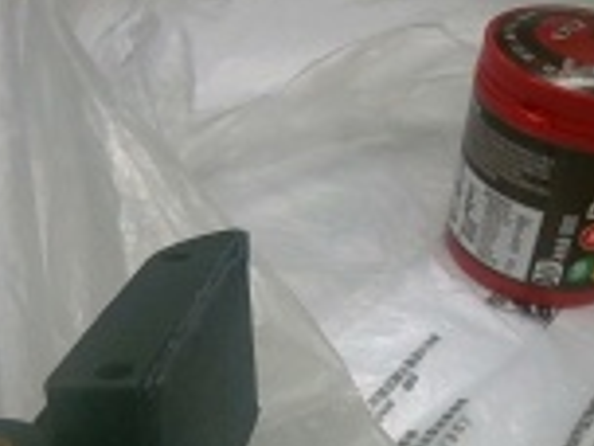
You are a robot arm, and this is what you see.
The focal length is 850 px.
Relative to the camera, the spot at (127, 357) sits at a depth of 80 mm.
The can @ (572, 166) appears at a camera distance of 230 mm.
The spot at (127, 357) and the can @ (572, 166) sit about 178 mm from each other.
The distance separating the spot at (267, 107) and the spot at (592, 119) is roughly 139 mm.
Looking through the camera, the spot at (533, 146) is about 233 mm away.
Measured from the camera, the spot at (576, 37) sits behind the spot at (181, 311) by 155 mm.
Of the spot at (267, 107) and the spot at (181, 385), the camera is closer to the spot at (181, 385).
From where the picture was taken, the spot at (592, 119) is about 223 mm away.
